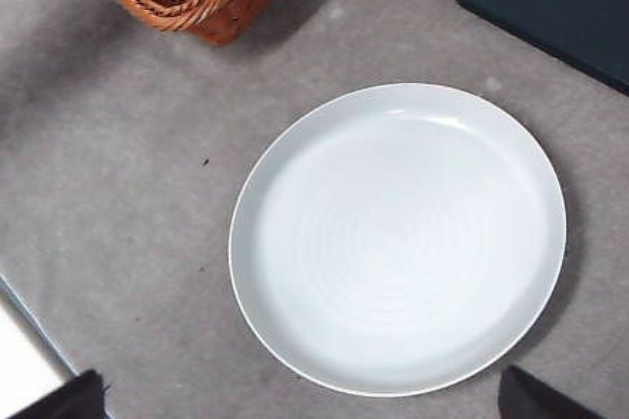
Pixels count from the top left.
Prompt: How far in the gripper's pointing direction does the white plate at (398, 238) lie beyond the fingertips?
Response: Around 9.3 inches forward.

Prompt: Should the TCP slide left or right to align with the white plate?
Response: Right.

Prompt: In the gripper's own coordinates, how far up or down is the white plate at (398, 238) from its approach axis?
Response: Go 2.5 inches down.

